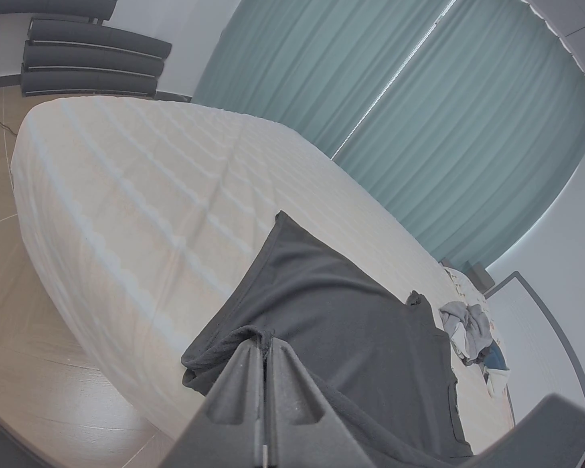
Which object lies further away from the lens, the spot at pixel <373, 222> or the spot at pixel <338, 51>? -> The farther one is the spot at pixel <338, 51>.
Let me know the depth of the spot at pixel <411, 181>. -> Roughly 154.0 cm.
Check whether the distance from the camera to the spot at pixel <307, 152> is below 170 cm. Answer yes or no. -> yes
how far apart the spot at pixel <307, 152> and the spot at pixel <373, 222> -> It comes to 49.6 cm.
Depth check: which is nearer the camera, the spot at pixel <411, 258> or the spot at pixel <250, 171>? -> The spot at pixel <250, 171>, I think.
